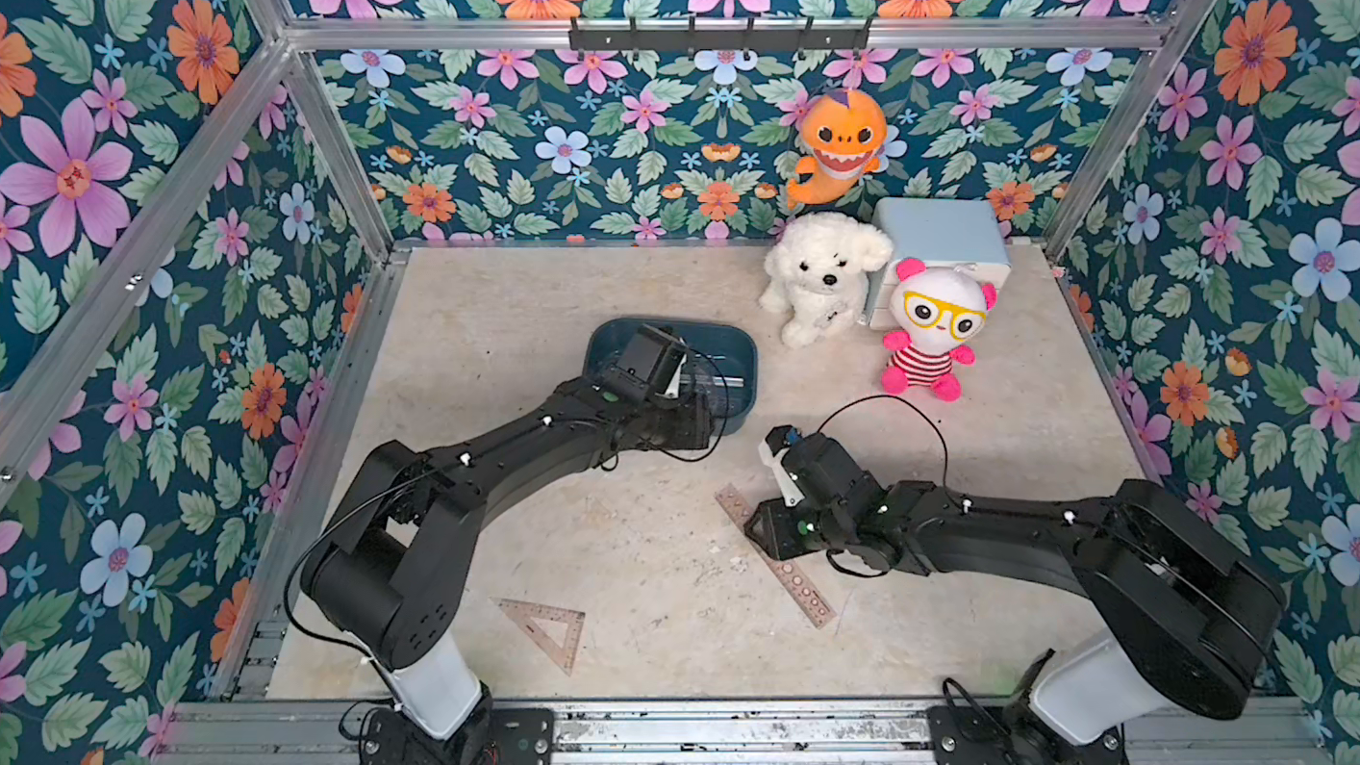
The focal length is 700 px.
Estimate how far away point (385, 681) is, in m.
0.549
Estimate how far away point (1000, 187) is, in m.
1.180
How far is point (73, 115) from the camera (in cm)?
65.8
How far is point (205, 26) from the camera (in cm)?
83.3
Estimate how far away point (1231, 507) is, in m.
0.888
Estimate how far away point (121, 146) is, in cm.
71.6
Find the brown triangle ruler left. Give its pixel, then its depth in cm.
(524, 614), 84.7 cm
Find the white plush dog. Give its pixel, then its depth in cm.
(818, 266), 96.8 cm
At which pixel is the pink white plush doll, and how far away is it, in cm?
(941, 314), 94.3 cm
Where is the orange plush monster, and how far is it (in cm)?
(844, 132), 98.6 cm
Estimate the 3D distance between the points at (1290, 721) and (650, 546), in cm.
74.6
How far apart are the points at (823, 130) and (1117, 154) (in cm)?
48.6
